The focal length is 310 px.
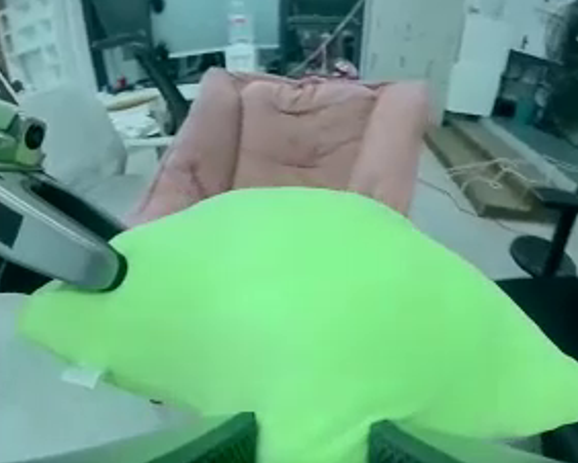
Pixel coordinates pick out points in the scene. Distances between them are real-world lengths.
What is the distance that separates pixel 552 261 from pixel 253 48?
3353 mm

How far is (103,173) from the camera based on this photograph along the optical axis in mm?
1257

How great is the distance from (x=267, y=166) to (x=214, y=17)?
137.44 inches

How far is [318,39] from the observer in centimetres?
335.6

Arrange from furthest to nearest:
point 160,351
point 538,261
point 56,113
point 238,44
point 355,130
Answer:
point 238,44, point 538,261, point 56,113, point 355,130, point 160,351

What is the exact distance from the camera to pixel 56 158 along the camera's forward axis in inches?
40.90

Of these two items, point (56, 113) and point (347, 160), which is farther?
point (56, 113)

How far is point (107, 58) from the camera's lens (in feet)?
11.942

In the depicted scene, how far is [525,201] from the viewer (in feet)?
5.586

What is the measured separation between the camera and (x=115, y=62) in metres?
3.676

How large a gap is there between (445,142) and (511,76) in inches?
53.11

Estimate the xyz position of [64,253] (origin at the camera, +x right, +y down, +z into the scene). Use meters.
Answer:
(-0.108, 0.008, 0.134)

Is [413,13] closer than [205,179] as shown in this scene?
No

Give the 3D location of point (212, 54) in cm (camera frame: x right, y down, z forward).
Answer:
(-94.2, -214.6, 353.9)

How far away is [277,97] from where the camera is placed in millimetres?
810

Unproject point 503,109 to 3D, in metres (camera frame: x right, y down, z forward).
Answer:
(2.365, -1.448, 2.968)

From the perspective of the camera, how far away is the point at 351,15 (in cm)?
311.2

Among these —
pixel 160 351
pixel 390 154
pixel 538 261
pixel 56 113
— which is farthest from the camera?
pixel 538 261

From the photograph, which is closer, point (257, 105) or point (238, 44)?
point (257, 105)

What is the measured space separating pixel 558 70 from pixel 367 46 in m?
2.186

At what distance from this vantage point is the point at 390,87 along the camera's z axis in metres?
0.718

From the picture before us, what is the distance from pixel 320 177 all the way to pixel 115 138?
1.006 metres

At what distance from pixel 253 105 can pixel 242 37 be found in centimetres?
286.8
